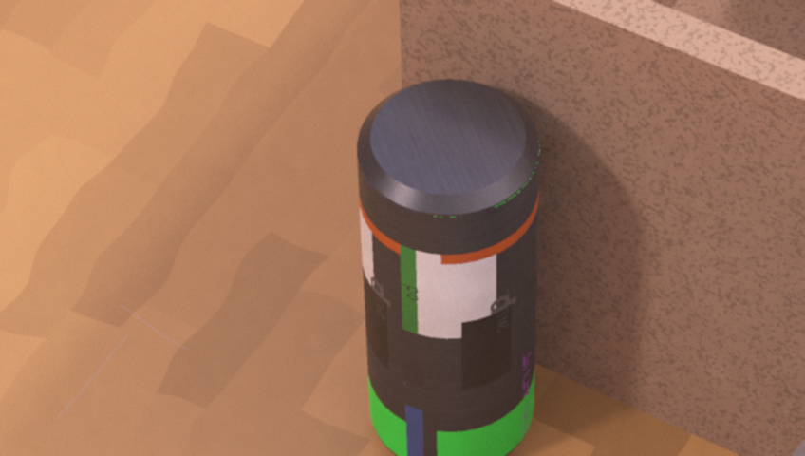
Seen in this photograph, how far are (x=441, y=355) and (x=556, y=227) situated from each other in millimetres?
57

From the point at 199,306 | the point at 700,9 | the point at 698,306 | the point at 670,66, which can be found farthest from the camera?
the point at 700,9

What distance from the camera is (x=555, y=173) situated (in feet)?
2.788

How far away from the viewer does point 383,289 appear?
0.837 m

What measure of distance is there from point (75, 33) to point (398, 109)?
0.802 feet

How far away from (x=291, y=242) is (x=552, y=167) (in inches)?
5.61

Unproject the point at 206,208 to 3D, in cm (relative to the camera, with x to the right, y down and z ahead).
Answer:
(-6.8, -0.7, 97.3)

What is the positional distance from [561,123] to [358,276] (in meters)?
0.143

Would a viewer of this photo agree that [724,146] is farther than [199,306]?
No

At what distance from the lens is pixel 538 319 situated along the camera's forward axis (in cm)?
90.8

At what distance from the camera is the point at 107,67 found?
101.7 centimetres

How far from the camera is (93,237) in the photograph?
0.965 meters

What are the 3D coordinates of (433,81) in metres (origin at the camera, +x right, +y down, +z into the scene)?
(0.009, -0.043, 0.825)

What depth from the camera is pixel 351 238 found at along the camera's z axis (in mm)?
962

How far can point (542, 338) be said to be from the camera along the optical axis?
0.914 metres

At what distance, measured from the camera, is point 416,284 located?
32.43 inches

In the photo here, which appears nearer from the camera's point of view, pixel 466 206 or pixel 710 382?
pixel 466 206
